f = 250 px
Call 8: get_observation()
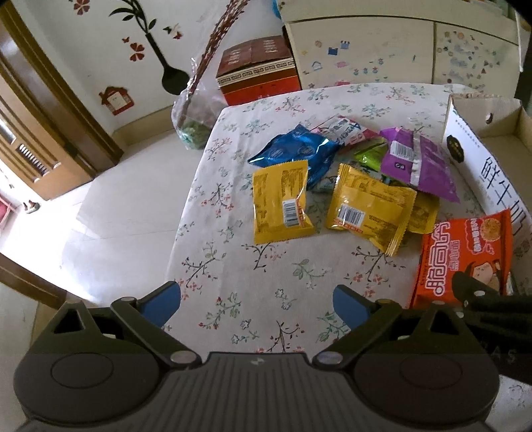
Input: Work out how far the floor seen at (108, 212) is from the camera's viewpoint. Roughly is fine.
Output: ~886 mm
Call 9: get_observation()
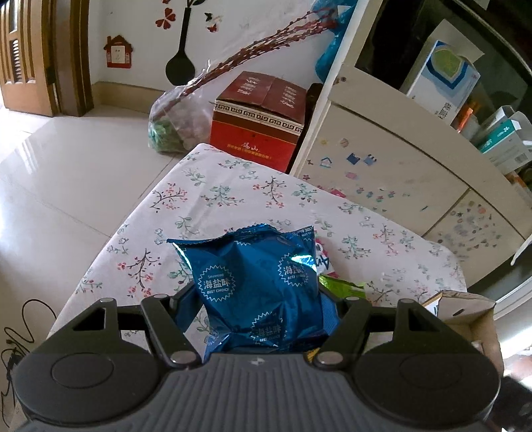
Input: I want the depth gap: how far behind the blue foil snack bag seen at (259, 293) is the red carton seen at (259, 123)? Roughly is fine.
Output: ~417 mm
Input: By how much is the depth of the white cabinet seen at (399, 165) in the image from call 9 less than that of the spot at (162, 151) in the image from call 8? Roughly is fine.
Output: 652 mm
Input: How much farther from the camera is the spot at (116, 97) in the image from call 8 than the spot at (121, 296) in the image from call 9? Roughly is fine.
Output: 686 mm
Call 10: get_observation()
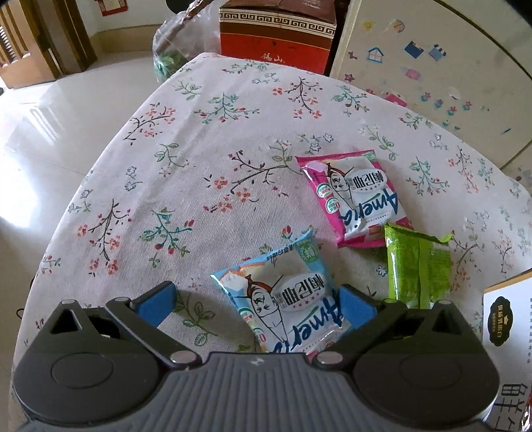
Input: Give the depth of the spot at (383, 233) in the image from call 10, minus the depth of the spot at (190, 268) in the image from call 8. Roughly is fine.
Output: -129 mm
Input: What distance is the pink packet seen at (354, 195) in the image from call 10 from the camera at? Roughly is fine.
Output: ~168 mm
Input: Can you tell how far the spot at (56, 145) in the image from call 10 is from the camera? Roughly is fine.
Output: ~532 mm
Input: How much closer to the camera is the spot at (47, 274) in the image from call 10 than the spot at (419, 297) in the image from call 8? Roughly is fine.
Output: 39 mm
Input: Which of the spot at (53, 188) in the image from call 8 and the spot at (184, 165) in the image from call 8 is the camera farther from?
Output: the spot at (53, 188) in the image from call 8
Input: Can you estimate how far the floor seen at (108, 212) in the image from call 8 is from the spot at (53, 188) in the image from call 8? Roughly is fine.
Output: ~762 mm
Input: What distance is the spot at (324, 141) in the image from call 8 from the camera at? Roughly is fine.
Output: ~274 mm
